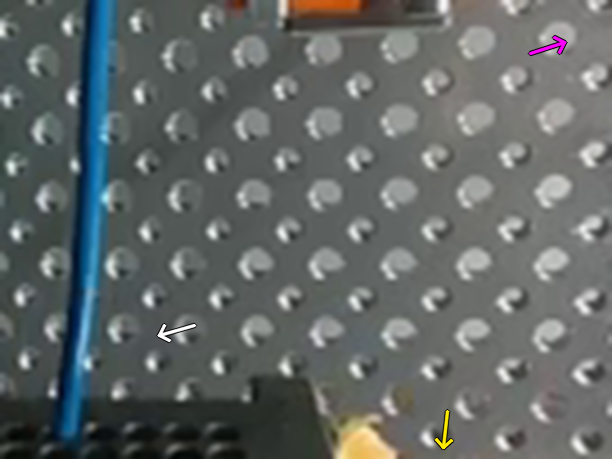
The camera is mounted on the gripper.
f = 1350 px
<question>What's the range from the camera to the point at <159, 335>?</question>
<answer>399 millimetres</answer>
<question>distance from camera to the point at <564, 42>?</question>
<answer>374 millimetres</answer>
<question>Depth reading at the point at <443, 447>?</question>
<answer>398 millimetres</answer>
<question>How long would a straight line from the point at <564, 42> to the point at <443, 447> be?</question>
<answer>117 millimetres</answer>
